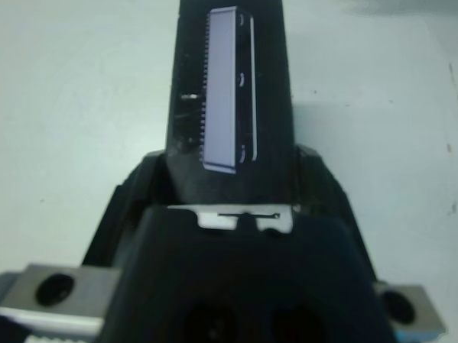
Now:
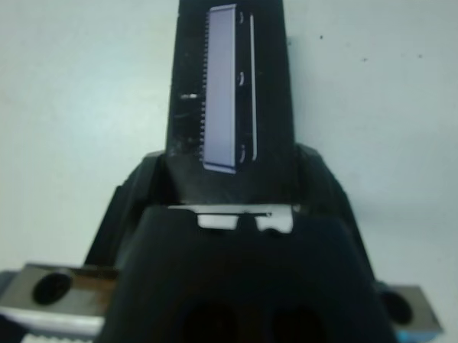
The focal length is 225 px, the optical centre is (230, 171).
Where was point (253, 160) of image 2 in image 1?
moved
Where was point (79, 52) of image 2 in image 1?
[141, 103]
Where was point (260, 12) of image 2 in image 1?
moved
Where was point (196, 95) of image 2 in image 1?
moved
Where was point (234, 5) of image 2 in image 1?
moved
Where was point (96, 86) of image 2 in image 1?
[152, 127]
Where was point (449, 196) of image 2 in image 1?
[428, 210]
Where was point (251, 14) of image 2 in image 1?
moved
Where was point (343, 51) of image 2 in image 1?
[332, 101]
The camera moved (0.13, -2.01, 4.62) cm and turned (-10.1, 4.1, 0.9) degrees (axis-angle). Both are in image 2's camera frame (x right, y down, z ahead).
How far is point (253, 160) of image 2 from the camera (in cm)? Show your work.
Match in image 1: it moved, so can't triangulate
Depth ≈ 9.7 cm
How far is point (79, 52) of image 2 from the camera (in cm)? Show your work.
Match in image 1: (141, 103)
Lens distortion: small
With the camera's turn undone = (141, 103) rotated by (10.1, -4.1, -0.9) degrees = (113, 55)
Disparity in x = 113 - 79 = 34 px
Pixels from centre = 113 - 230 = -117 px
Depth = (focal length × move right - pixels from centre × move ahead) / disparity = (225 × 0.13 - (-117) × 4.62) / 34 = (29.25 - (-540.54)) / 34 = 569.79 / 34 = 16.8 cm
